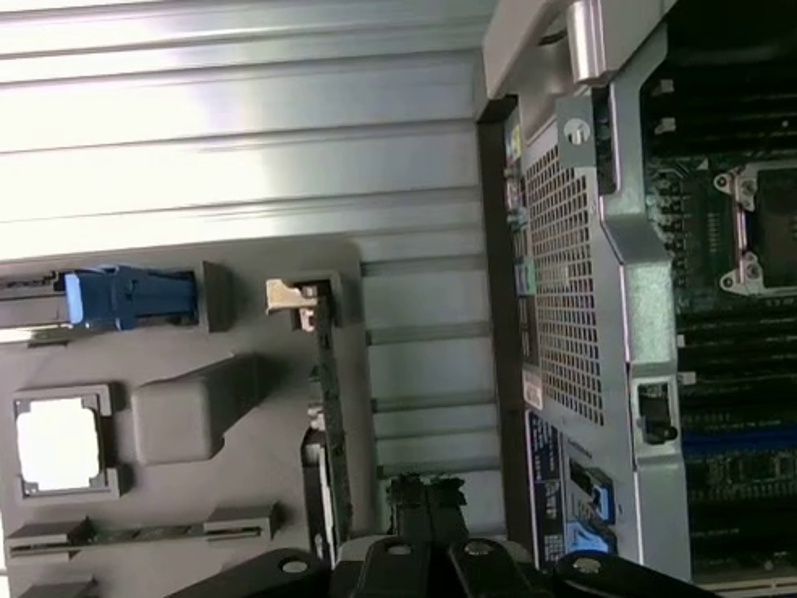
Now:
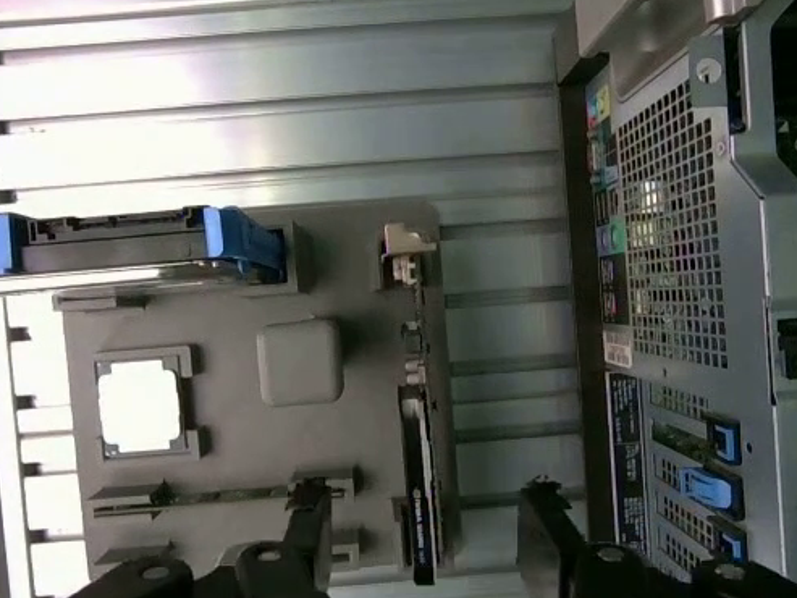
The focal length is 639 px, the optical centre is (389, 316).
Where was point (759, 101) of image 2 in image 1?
[627, 161]
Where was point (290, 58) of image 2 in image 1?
[211, 96]
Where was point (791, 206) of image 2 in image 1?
[652, 272]
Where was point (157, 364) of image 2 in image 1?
[76, 402]
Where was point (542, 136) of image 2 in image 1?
[468, 171]
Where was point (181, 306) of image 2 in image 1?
[102, 343]
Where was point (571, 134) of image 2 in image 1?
[488, 173]
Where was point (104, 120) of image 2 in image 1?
[27, 158]
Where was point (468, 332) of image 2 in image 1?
[389, 368]
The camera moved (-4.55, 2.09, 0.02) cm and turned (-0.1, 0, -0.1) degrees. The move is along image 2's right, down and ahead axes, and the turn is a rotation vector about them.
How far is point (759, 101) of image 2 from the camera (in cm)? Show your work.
Same point in image 1: (627, 161)
Lens distortion: small
Without the rotation = (627, 161) rotated by (0.1, 0, 0.1) degrees = (627, 160)
Disparity in x = 627 - 759 = -132 px
Pixels from centre = 627 - 389 = 238 px
Depth = (focal length × move right - pixels from centre × move ahead) / disparity = (639 × (-4.55) - 238 × 0.02) / (-132) = (-2907.45 - 4.76) / (-132) = -2912.21 / (-132) = 22.1 cm
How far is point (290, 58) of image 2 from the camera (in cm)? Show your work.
Same point in image 1: (211, 96)
Lens distortion: small
Without the rotation = (211, 96) rotated by (0.1, 0, 0.1) degrees = (211, 94)
Disparity in x = 211 - 290 = -79 px
Pixels from centre = 211 - 389 = -178 px
Depth = (focal length × move right - pixels from centre × move ahead) / disparity = (639 × (-4.55) - (-178) × 0.02) / (-79) = (-2907.45 - (-3.56)) / (-79) = -2903.89 / (-79) = 36.8 cm
